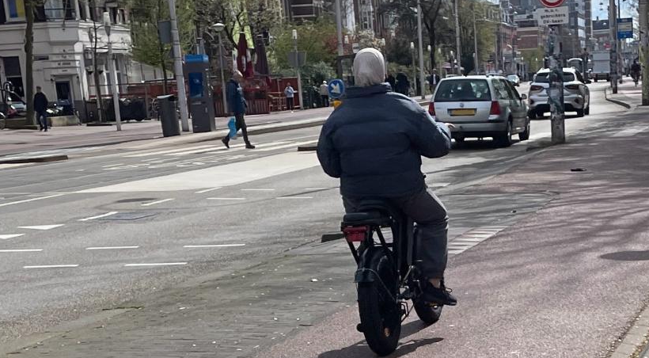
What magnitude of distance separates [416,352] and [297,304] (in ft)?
5.27

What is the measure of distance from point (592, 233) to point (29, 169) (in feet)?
60.3

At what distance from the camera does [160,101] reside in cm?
3437

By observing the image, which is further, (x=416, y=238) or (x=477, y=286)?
(x=477, y=286)

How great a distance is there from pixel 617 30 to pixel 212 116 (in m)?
32.4

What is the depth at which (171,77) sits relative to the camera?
75.2 metres

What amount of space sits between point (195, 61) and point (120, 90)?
1218 inches

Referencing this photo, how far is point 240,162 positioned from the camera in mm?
21437

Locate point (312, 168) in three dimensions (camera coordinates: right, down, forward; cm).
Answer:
(-23, -20, 1917)

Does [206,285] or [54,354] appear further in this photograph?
[206,285]

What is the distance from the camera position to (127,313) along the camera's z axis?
732 cm

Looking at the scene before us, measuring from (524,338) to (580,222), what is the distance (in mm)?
4219

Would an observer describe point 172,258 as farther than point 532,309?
Yes

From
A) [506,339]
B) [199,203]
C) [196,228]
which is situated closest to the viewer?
[506,339]

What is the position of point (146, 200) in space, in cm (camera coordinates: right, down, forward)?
(-265, 32, 1508)

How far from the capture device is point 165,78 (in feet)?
169

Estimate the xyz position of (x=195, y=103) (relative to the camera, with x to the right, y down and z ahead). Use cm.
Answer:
(-454, -265, 3563)

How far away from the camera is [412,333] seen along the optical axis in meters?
5.93

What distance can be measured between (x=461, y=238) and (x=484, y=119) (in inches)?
511

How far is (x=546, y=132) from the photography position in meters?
26.5

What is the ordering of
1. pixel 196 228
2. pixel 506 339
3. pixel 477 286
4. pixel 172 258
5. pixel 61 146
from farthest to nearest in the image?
pixel 61 146 > pixel 196 228 > pixel 172 258 > pixel 477 286 > pixel 506 339

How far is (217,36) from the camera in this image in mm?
65504

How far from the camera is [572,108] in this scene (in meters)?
32.3
